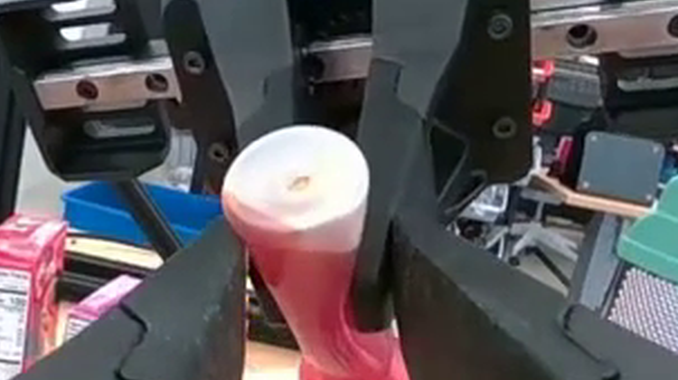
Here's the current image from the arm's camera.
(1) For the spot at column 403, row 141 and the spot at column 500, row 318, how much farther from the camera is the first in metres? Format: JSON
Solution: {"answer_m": 0.050}
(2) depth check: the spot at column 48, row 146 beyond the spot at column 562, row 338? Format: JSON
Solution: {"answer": true}
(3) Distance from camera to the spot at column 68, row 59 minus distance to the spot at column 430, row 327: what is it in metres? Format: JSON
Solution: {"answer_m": 0.099}
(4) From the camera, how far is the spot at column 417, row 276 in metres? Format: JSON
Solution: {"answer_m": 0.094}
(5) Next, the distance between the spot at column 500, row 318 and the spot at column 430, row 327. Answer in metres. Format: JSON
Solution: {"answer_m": 0.018}
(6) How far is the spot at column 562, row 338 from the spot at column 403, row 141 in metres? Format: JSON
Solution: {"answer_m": 0.059}
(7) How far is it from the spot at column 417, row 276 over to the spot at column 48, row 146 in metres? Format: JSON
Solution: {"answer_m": 0.140}
